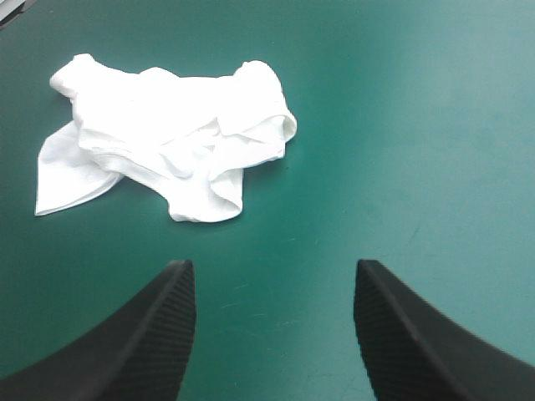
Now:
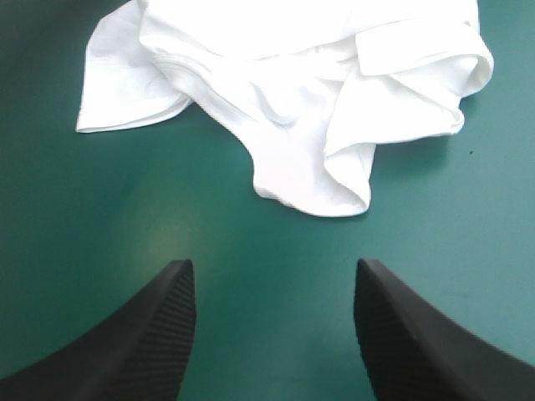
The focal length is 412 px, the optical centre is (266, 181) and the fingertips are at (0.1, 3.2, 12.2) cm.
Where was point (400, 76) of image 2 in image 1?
[245, 133]
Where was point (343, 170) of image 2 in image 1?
[223, 189]
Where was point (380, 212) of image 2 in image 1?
[250, 211]
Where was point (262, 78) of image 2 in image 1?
[167, 152]
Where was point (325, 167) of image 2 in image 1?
[212, 189]
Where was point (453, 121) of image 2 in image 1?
[278, 149]
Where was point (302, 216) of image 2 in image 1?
[205, 226]
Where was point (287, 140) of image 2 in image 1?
[189, 186]
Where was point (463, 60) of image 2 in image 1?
[276, 118]
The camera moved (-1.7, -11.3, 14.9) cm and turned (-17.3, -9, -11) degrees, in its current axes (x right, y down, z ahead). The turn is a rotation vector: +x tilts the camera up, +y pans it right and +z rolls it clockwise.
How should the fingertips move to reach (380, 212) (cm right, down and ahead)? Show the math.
Same point in image 1: (250, 211)
Lens distortion: small
Corrected for the turn = (250, 211) rotated by (17.3, 9, 11) degrees = (322, 88)
Parallax in y = 88 - 212 = -124 px
Pixels from centre = 88 - 181 = -93 px
Depth = (focal length * move down - pixels from centre * move ahead) / parallax = (412 * (-11.3) - (-93) * 14.9) / (-124) = (-4655.6 - (-1385.7)) / (-124) = -3269.9 / (-124) = 26.4 cm
Right of the camera = (x - centre x) * depth / focal length = (380 - 266) * 26.4 / 412 = 7.3 cm
Down from the camera = (y - centre y) * depth / focal length = (212 - 181) * 26.4 / 412 = 2.0 cm
From the fingertips = (right, down, depth) - fingertips = (7.3, 2.0, 26.4) - (0.1, 3.2, 12.2) = (7.2, -1.2, 14.2) cm
Would closing now pinch that exact spot? no
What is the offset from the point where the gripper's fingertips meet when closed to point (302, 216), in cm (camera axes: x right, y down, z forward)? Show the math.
Same point in image 1: (205, 226)
Lens distortion: small
Corrected for the turn = (205, 226) rotated by (17.3, 9, 11) degrees = (274, 95)
Parallax in y = 95 - 216 = -121 px
Pixels from centre = 95 - 181 = -86 px
Depth = (focal length * move down - pixels from centre * move ahead) / parallax = (412 * (-11.3) - (-86) * 14.9) / (-121) = (-4655.6 - (-1281.4)) / (-121) = -3374.2 / (-121) = 27.9 cm
Right of the camera = (x - centre x) * depth / focal length = (302 - 266) * 27.9 / 412 = 2.4 cm
Down from the camera = (y - centre y) * depth / focal length = (216 - 181) * 27.9 / 412 = 2.4 cm
From the fingertips = (right, down, depth) - fingertips = (2.4, 2.4, 27.9) - (0.1, 3.2, 12.2) = (2.3, -0.8, 15.7) cm
Would closing now pinch that exact spot? no
